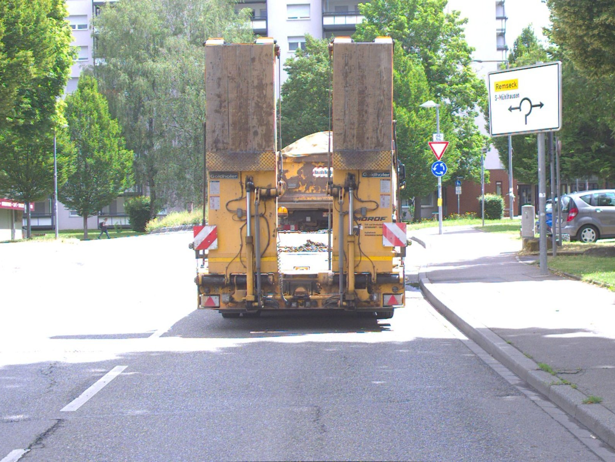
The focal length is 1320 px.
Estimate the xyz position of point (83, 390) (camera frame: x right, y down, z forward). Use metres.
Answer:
(-1.89, 1.34, 11.15)

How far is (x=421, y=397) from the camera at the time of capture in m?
10.7

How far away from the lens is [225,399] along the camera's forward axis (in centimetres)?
1050

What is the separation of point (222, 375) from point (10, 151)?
52.9m

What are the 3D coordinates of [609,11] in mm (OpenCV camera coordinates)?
(6400, -4612, 27806)

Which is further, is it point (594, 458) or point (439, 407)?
point (439, 407)

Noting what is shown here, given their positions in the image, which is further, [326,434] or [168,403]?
[168,403]

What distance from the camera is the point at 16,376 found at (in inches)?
475

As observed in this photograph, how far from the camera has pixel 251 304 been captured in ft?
51.3

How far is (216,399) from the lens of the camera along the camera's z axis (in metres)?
10.6

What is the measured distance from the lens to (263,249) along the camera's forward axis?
50.7 feet

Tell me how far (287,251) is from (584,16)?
12253mm

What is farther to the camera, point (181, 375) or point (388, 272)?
point (388, 272)

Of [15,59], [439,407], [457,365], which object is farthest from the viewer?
[15,59]

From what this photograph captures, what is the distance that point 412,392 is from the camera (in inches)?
428

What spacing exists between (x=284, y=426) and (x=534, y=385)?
2933 millimetres

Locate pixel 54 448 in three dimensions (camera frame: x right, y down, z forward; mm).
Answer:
(-1598, 1361, 8318)

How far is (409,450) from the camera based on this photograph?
835 cm

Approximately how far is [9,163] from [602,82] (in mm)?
37021

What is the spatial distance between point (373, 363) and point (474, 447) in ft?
15.0

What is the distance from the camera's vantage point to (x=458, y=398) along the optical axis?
10.5m

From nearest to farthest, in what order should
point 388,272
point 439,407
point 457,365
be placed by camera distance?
point 439,407 < point 457,365 < point 388,272

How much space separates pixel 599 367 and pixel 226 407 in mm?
3497
